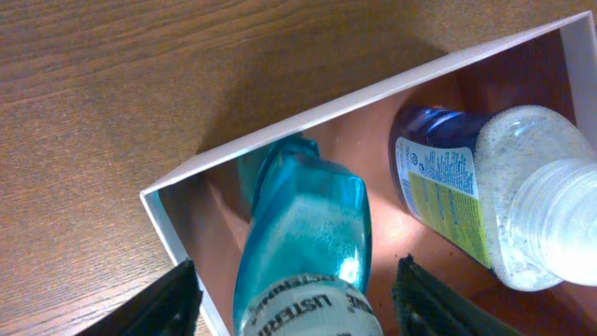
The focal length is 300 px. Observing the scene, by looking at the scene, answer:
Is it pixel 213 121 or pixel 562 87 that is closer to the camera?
pixel 562 87

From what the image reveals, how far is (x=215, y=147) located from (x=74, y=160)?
0.303ft

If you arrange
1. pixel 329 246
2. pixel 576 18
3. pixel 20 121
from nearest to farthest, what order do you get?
pixel 329 246
pixel 576 18
pixel 20 121

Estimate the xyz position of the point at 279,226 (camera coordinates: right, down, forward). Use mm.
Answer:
(-6, 16, 85)

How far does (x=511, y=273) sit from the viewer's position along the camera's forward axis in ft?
0.41

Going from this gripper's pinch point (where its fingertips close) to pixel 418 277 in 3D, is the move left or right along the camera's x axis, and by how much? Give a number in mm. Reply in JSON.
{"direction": "right", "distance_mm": 32}

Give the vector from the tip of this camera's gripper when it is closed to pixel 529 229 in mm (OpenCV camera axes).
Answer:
(82, -12, 11)

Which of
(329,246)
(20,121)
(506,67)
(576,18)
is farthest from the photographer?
(20,121)

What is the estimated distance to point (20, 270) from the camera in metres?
0.21

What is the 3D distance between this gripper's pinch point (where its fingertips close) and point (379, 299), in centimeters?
17.2

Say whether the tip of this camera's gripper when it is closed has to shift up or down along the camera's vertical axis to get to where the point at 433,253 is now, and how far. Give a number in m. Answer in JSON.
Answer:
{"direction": "down", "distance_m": 0.032}

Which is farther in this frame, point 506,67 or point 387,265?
point 387,265

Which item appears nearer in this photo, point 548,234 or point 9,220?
point 548,234

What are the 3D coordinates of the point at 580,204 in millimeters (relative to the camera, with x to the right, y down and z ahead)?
(88, 11, 94)

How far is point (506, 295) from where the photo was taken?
23.5 centimetres

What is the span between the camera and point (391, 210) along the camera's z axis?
8.91 inches

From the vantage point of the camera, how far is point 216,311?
5.41 inches

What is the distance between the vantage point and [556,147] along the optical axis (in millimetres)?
112

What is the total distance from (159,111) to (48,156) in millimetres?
79

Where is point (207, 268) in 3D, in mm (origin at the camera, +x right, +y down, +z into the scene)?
(-46, 49, 150)

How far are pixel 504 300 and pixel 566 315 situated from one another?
0.136 ft

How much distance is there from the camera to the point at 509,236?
116 millimetres

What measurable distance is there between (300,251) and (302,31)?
0.16 meters

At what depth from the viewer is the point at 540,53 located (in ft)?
0.46

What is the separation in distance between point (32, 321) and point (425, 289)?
0.910 feet

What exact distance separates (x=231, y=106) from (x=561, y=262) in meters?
0.18

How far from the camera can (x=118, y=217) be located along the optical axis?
208 mm
